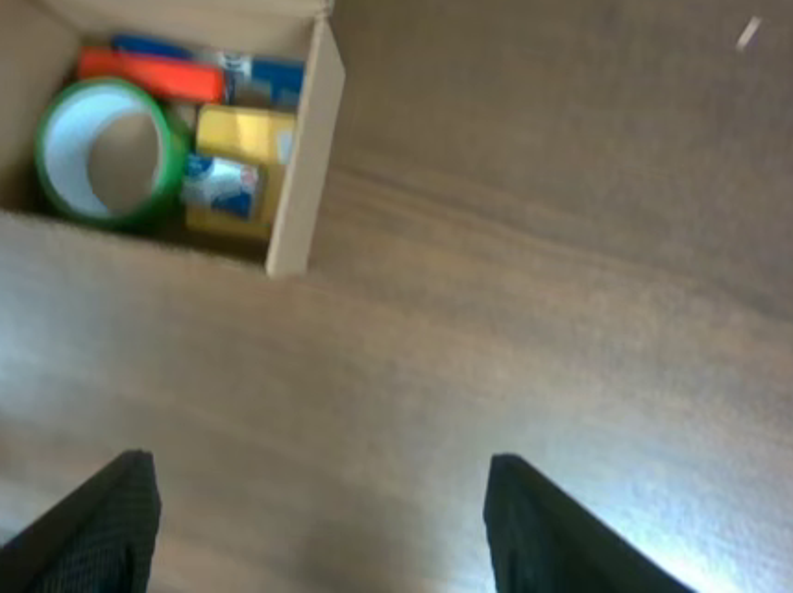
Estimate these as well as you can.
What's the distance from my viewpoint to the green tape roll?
I'd say 389 mm.
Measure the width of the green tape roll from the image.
Looks like 95 mm.
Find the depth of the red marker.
The camera is 375 mm from the red marker.
